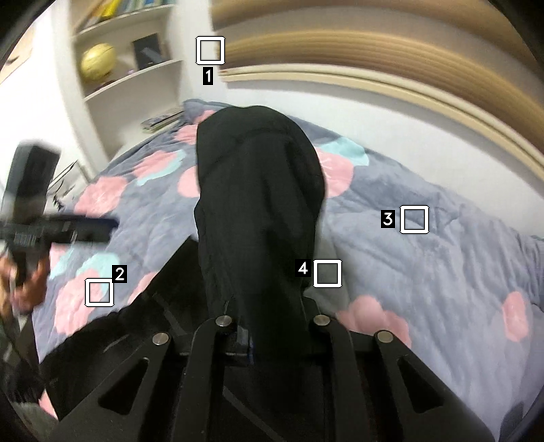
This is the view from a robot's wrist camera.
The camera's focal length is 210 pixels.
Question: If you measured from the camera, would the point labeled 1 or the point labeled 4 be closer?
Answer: Closer: the point labeled 4

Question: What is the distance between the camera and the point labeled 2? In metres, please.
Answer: 0.369 meters, roughly.

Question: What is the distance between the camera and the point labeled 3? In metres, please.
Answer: Around 0.405 meters.

